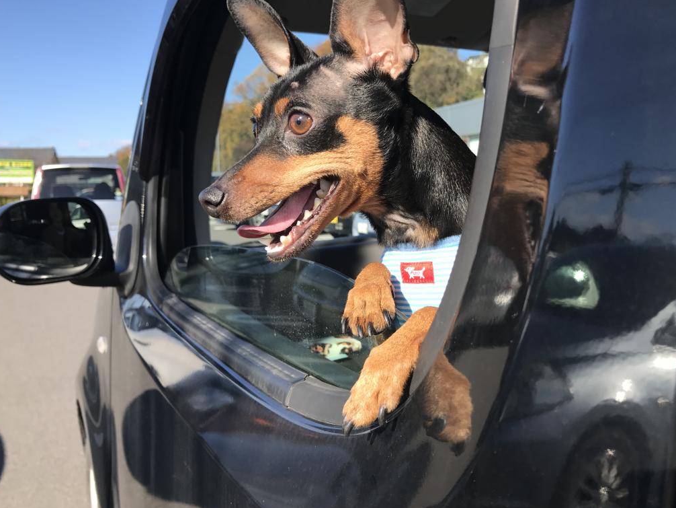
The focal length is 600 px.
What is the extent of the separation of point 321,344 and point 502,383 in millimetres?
832

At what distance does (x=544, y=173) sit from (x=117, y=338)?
5.91 feet

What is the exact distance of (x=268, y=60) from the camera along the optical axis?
7.88 ft

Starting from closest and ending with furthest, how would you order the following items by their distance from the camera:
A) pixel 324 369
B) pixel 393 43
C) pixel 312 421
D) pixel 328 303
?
pixel 312 421
pixel 324 369
pixel 328 303
pixel 393 43

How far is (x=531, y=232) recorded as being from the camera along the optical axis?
0.69 m

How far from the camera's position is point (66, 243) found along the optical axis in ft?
7.10

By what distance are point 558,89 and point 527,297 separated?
0.78ft

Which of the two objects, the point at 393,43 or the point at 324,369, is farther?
the point at 393,43

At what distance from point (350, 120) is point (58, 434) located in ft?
12.8

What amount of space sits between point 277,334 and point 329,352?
0.15m

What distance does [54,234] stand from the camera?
2179mm

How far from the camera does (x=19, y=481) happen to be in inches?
158

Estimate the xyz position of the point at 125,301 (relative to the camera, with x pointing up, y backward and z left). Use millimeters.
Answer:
(-173, -2192, 770)

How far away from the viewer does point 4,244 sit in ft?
6.83

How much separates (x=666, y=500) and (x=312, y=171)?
1.51 meters

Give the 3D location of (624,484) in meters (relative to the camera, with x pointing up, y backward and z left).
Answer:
(-0.24, -0.63, -0.30)

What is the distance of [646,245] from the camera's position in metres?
0.65

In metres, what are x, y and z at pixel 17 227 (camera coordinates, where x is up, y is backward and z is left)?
(0.09, -2.10, 1.11)

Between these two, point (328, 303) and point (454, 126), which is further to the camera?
point (454, 126)

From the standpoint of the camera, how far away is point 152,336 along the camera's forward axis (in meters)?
1.84

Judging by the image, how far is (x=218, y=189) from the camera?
1939 mm

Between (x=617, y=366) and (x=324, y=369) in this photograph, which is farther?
(x=324, y=369)

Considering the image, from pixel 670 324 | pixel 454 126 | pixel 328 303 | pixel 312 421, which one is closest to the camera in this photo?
pixel 670 324
